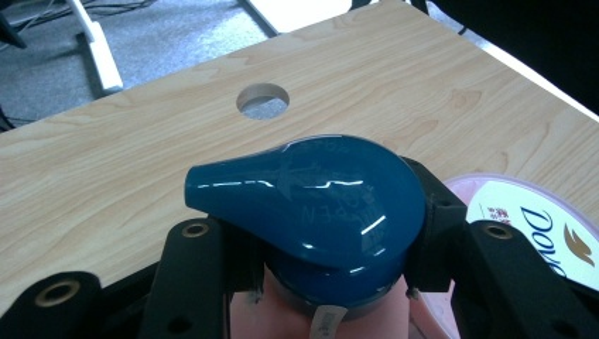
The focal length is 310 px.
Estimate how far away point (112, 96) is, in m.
0.295
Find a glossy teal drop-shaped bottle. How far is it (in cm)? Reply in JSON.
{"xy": [322, 194], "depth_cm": 7.4}
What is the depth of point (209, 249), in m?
0.067
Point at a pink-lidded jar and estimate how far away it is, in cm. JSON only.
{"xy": [505, 199], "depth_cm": 15.1}
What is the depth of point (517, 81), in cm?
31.5
